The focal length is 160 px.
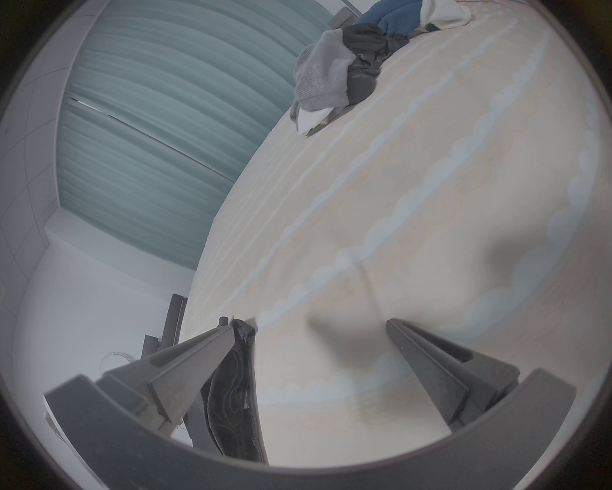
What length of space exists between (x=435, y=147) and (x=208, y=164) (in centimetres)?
169.6

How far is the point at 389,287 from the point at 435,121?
135mm

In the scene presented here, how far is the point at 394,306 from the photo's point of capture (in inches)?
3.10

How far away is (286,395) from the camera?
103mm

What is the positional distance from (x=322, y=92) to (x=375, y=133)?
4.82 inches

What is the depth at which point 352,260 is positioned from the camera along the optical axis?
112 millimetres

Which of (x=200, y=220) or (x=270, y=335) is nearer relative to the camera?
(x=270, y=335)

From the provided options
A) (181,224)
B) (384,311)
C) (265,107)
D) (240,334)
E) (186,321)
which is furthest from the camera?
(181,224)

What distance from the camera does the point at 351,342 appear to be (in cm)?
8.8

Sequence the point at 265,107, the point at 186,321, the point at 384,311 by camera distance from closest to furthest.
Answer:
the point at 384,311, the point at 186,321, the point at 265,107

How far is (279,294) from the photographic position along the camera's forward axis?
0.523 ft

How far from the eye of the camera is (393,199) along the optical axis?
10.4 centimetres

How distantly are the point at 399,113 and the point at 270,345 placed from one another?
260 mm

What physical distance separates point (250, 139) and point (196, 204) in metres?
0.892

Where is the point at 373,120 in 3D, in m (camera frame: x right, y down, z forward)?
(0.077, -0.142, 0.152)

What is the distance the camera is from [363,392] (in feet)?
0.223

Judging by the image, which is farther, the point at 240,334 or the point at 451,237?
the point at 240,334

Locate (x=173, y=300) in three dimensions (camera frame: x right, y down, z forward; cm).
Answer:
(-177.3, 74.0, 179.1)

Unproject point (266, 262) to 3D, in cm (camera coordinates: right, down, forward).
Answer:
(-5.0, 2.1, 20.7)

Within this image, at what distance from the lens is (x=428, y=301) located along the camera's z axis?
67 millimetres

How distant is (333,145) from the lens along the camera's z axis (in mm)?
196

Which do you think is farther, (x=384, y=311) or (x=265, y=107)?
(x=265, y=107)

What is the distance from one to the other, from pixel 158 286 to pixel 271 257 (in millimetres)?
2514
